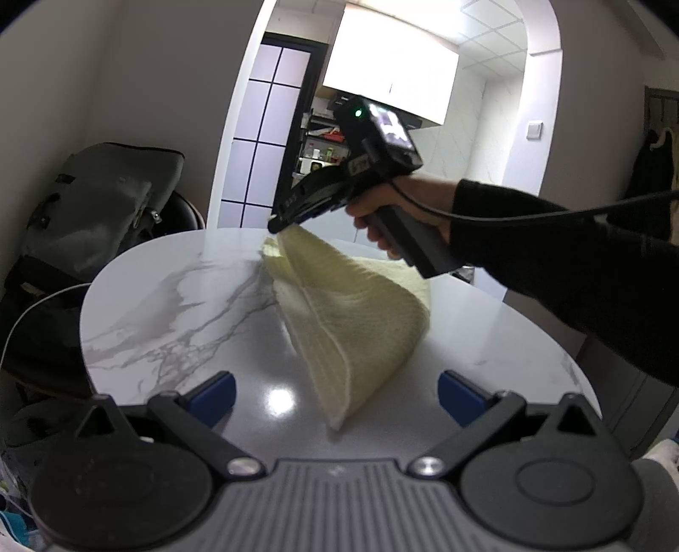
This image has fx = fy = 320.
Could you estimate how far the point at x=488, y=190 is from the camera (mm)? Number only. 224
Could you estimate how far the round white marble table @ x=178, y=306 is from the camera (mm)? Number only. 229
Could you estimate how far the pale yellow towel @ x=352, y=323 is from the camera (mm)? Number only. 262
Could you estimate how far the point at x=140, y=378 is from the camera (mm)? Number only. 145
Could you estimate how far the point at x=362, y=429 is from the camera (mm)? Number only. 160
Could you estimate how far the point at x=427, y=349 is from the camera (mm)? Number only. 263
